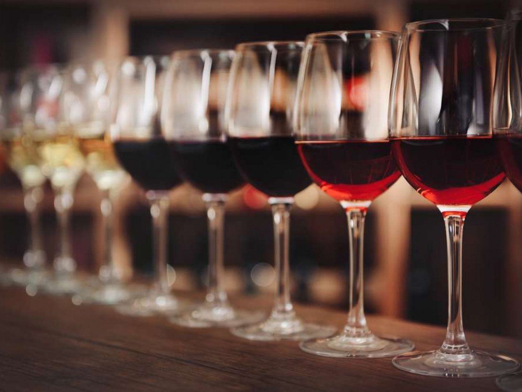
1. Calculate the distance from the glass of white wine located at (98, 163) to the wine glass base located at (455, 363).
~19.0 inches
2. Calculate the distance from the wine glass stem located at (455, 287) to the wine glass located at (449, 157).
~3.1 inches
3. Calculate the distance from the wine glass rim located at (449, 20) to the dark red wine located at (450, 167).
~3.5 inches
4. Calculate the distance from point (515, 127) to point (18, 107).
~24.9 inches
